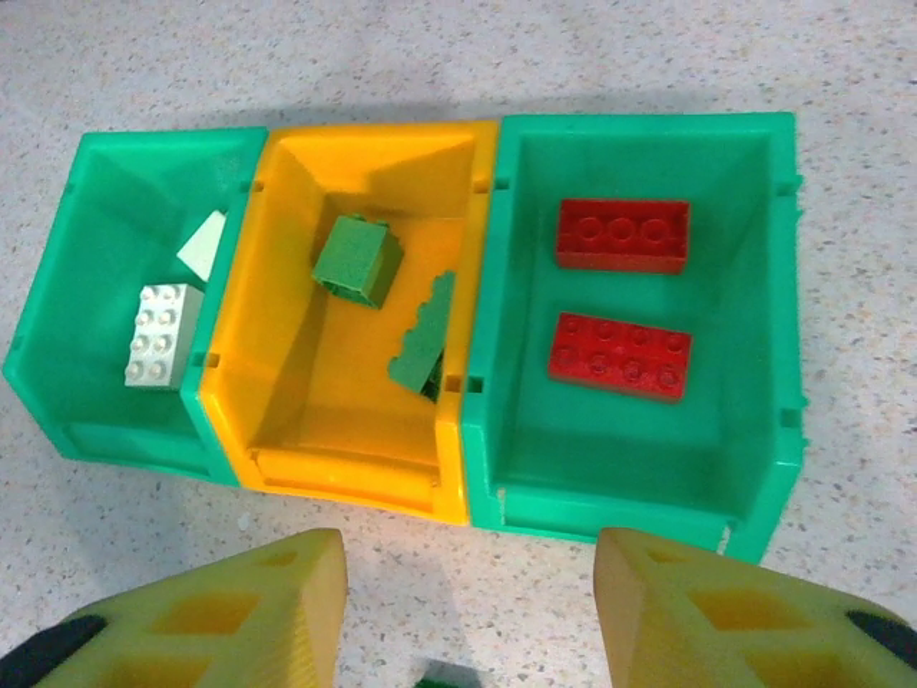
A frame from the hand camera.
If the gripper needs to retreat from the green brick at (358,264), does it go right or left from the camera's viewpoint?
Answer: Right
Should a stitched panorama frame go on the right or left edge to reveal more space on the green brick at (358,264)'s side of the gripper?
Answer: Left
